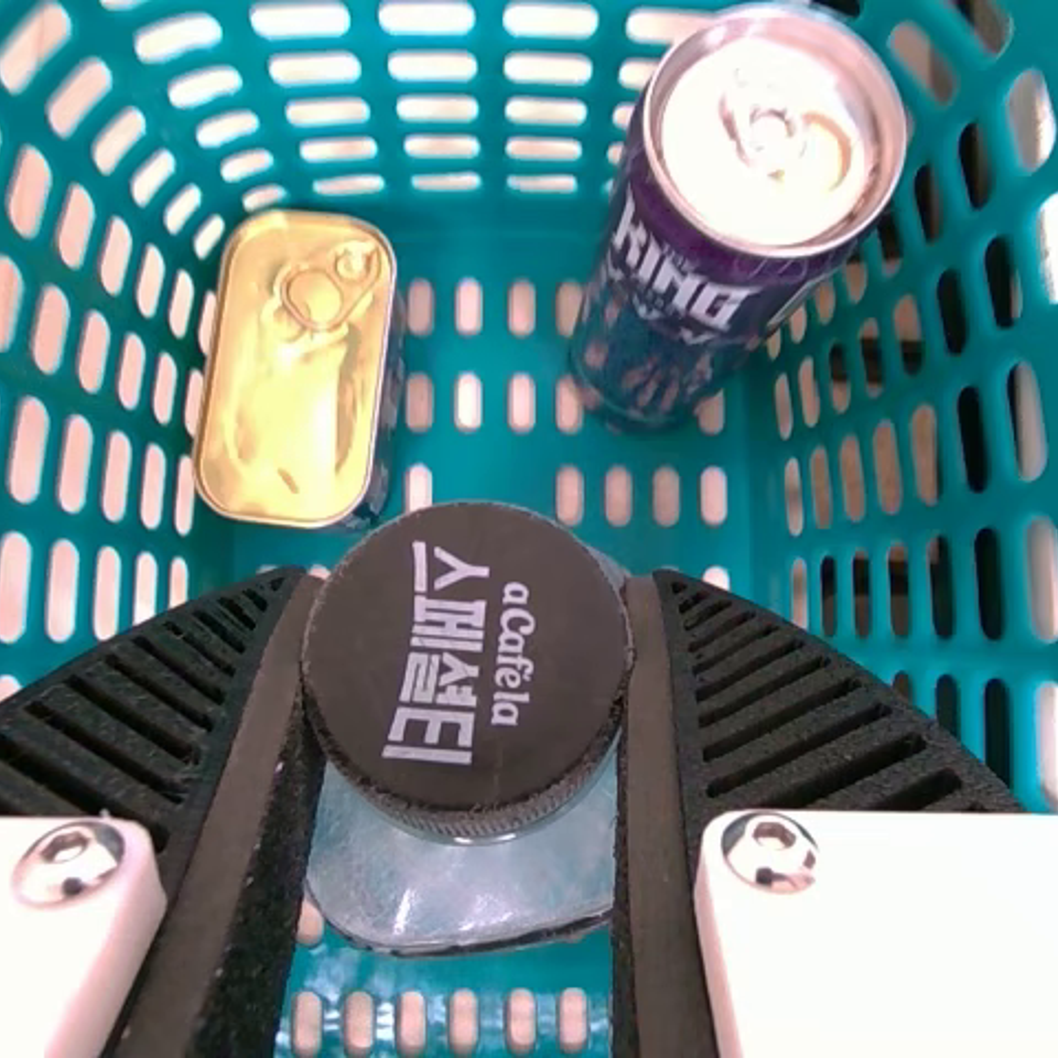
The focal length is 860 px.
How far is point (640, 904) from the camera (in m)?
0.072
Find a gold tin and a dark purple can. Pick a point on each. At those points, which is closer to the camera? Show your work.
Gold tin: at (300, 406), depth ~ 27.2 cm
Dark purple can: at (750, 186), depth ~ 17.9 cm
Depths: 17.9 < 27.2
Answer: dark purple can
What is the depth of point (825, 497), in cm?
27.0
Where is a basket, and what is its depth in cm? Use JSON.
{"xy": [966, 468], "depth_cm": 20.6}
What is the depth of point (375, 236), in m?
0.277
